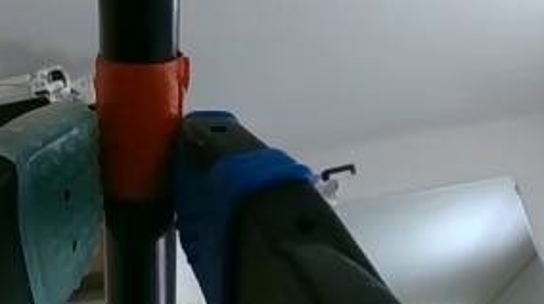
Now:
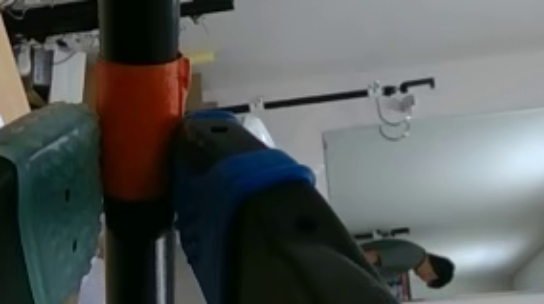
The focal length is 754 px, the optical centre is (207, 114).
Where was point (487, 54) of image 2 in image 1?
[403, 134]
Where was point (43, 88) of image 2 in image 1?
out of view
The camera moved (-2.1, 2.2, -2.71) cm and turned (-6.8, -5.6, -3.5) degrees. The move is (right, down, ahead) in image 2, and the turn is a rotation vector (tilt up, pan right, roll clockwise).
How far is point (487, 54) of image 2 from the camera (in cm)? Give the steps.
Match in image 1: (403, 134)
Lens distortion: small
Without the rotation = (403, 134) rotated by (6.8, 5.6, 3.5) degrees = (486, 58)
Parallax in y = 58 - 54 = 4 px, too small to triangulate
Depth by eye: about 262.3 cm
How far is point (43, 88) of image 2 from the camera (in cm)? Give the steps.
Match in image 1: out of view, so can't triangulate
Depth by eye: about 222.9 cm
